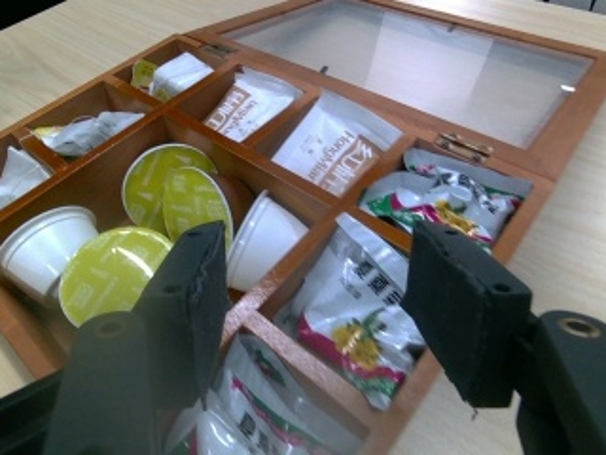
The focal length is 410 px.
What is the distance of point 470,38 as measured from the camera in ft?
1.134

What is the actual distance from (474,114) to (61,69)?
363 mm

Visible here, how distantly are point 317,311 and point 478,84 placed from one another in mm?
229

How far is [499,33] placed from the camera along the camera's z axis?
1.116ft

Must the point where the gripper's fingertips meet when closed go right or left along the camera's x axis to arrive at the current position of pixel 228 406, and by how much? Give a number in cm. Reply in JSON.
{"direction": "left", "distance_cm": 2.8}

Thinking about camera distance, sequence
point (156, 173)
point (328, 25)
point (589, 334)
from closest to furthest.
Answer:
point (589, 334) < point (156, 173) < point (328, 25)

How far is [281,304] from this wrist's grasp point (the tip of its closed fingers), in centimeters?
6.3

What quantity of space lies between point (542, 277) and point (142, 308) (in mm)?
207

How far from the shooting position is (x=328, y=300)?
16.9 cm

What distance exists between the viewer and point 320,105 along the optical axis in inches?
8.88

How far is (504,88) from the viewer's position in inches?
11.54

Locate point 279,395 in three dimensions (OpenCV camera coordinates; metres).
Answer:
(-0.009, 0.064, 0.156)

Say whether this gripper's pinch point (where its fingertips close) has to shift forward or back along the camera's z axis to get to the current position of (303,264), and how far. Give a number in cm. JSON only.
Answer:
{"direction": "forward", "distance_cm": 5.6}

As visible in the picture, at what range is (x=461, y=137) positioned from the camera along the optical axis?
0.207m

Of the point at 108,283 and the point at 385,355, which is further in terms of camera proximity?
the point at 108,283

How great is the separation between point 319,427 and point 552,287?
13.9 cm

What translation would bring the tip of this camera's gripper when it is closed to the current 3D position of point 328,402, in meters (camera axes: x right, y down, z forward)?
(0.005, 0.052, 0.026)

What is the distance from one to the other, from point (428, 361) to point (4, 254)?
0.617 ft

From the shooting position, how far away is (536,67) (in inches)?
11.93

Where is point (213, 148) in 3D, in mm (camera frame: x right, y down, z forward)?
(-48, -42, 218)

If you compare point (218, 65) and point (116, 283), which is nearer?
point (116, 283)

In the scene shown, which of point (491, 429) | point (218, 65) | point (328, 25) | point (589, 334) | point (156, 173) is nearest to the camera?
point (589, 334)

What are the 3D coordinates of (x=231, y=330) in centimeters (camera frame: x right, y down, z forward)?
(-2.6, 3.7, 14.7)

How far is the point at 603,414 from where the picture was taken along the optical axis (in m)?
0.051

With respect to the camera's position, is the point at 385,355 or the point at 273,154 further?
the point at 273,154

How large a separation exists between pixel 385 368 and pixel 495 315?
81 mm

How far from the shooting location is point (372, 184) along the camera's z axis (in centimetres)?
18.8
